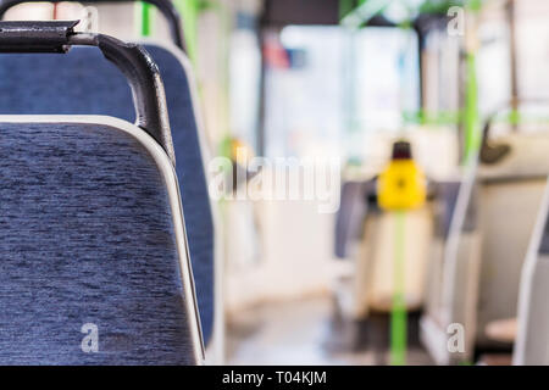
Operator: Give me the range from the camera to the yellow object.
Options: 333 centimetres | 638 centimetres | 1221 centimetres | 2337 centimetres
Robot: 333 centimetres
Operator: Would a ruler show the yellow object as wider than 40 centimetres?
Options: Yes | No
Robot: No
